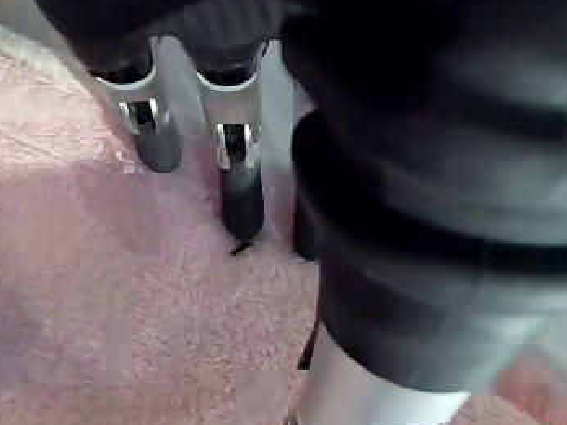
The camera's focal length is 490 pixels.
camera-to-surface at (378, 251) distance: 6.4 centimetres
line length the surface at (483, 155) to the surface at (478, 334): 2.7 centimetres
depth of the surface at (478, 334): 6.7 centimetres
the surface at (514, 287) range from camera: 6.0 centimetres
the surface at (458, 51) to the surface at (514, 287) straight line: 2.9 centimetres
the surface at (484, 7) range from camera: 5.2 centimetres
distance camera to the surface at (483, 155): 5.4 centimetres
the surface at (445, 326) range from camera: 6.8 centimetres
